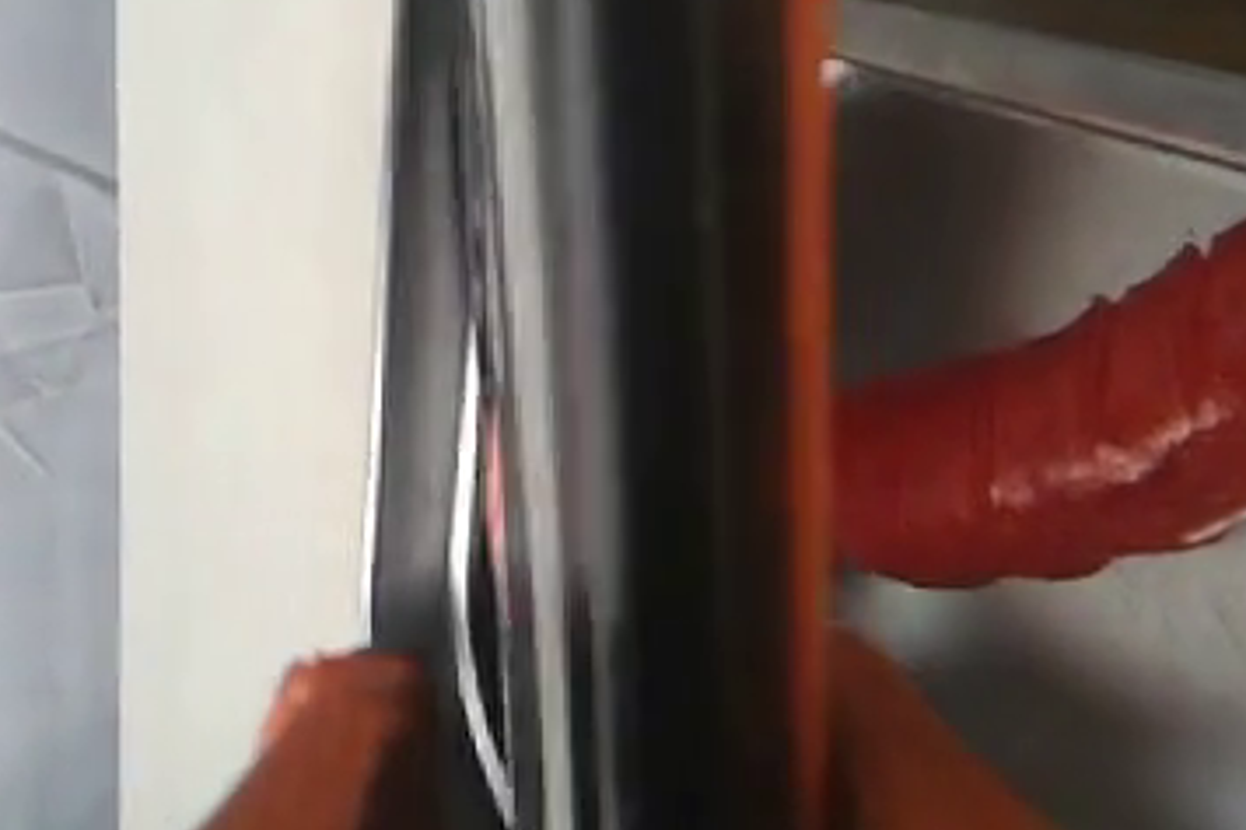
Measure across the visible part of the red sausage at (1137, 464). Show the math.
Actual size ≈ 2.7 cm
Endpoints: (1076, 320), (1174, 548)
Size in pixels = √((1174 − 1076)² + (548 − 320)²) = 248 px
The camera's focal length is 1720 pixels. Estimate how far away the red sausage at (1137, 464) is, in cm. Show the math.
Distance = focal length × actual size / size in pixels = 1720 × 2.7 / 248 = 18.7 cm
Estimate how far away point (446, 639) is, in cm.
25.7
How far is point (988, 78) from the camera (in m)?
0.162
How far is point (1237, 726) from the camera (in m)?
0.202
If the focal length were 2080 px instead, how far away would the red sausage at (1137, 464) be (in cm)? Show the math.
Distance = focal length × actual size / size in pixels = 2080 × 2.7 / 248 = 22.6 cm
